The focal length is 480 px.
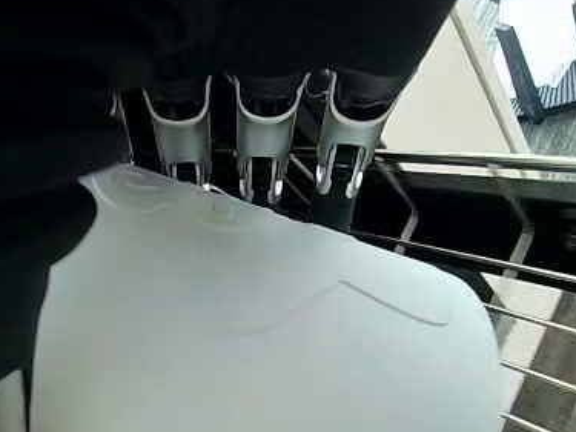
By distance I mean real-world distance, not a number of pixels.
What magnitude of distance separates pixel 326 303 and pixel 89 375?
59 millimetres

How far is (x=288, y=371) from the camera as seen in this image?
0.11 m

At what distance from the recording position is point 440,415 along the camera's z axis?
124mm

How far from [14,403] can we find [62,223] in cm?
3.3

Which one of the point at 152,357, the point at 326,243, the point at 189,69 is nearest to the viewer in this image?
the point at 189,69

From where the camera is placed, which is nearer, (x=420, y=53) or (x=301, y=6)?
(x=301, y=6)

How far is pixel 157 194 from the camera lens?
0.11 metres

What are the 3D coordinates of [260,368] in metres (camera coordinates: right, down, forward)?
(-0.006, 0.035, 0.108)

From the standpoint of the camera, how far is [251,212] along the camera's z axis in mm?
129

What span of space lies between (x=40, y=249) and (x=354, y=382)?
0.08 m

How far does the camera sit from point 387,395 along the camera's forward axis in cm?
12.0

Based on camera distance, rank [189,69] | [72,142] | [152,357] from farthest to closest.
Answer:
[152,357]
[189,69]
[72,142]

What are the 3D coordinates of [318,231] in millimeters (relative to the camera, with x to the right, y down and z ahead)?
(8, 5, 135)

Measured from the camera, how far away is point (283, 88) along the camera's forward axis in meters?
0.12

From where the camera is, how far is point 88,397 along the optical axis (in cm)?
9.4

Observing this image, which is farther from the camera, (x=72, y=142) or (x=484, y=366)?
(x=484, y=366)

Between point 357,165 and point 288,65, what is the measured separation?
0.07m

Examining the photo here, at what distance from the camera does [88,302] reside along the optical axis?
0.10 m

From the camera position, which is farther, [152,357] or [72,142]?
[152,357]

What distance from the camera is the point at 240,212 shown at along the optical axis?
12.7 centimetres

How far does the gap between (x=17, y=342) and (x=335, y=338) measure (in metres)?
0.08

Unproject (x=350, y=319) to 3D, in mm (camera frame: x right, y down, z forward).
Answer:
(15, 26, 123)
